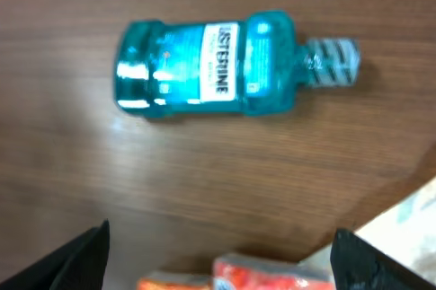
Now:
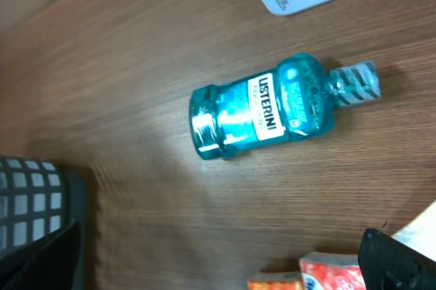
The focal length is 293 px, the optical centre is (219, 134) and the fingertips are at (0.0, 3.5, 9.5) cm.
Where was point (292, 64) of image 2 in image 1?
[267, 18]
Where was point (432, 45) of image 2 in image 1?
[410, 49]
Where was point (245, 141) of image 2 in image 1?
[183, 98]
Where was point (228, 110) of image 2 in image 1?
[172, 54]
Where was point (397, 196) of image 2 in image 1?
[341, 202]
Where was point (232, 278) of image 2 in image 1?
[118, 274]
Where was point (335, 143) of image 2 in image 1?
[287, 129]
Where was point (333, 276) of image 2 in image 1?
[255, 286]
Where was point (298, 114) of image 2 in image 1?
[260, 78]
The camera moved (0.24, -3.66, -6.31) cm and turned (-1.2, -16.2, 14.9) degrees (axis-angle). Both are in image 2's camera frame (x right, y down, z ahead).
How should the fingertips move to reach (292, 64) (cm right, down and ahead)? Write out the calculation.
Match in image 1: (267, 18)
Lens distortion: small
With the camera's turn undone = (267, 18) rotated by (1.2, 16.2, -14.9) degrees = (322, -19)
Parallax in y = -19 - 64 = -83 px
Pixels from centre = -19 - 134 = -153 px
Depth = (focal length × move down - pixels from centre × move ahead) / parallax = (293 × (-3.66) - (-153) × (-6.31)) / (-83) = (-1072.38 - 965.43) / (-83) = -2037.81 / (-83) = 24.6 cm
Right of the camera = (x - centre x) × depth / focal length = (292 - 219) × 24.6 / 293 = 6.1 cm
Down from the camera = (y - centre y) × depth / focal length = (64 - 134) × 24.6 / 293 = -5.9 cm
From the fingertips = (right, down, depth) - fingertips = (6.1, -5.9, 24.6) - (0.0, 3.5, 9.5) = (6.1, -9.4, 15.1) cm
Between the fingers? no
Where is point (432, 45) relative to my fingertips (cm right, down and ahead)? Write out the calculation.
Match in image 1: (410, 49)
Lens distortion: small
With the camera's turn undone = (410, 49) rotated by (1.2, 16.2, -14.9) degrees = (519, -53)
Parallax in y = -53 - 45 = -98 px
Pixels from centre = -53 - 134 = -187 px
Depth = (focal length × move down - pixels from centre × move ahead) / parallax = (293 × (-3.66) - (-187) × (-6.31)) / (-98) = (-1072.38 - 1179.97) / (-98) = -2252.35 / (-98) = 23.0 cm
Right of the camera ≈ 17.0 cm
Down from the camera ≈ -7.1 cm
From the fingertips = (right, down, depth) - fingertips = (17.0, -7.1, 23.0) - (0.0, 3.5, 9.5) = (17.0, -10.6, 13.5) cm
Between the fingers? no
